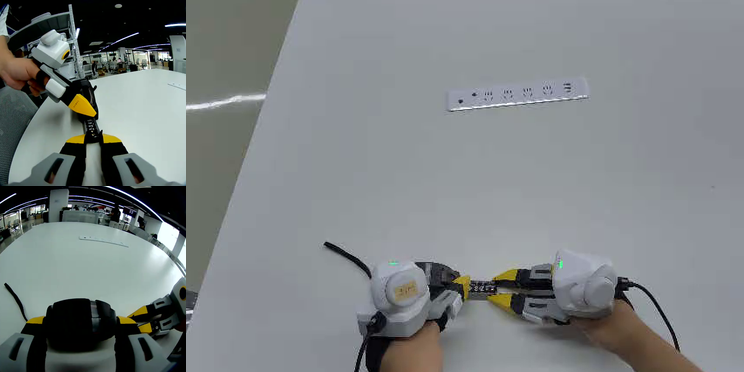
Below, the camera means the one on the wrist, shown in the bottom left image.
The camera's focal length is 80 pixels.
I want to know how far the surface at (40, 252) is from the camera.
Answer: 24.2 centimetres
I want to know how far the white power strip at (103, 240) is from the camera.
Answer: 41.7 centimetres
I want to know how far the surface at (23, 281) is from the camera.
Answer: 15.2 centimetres
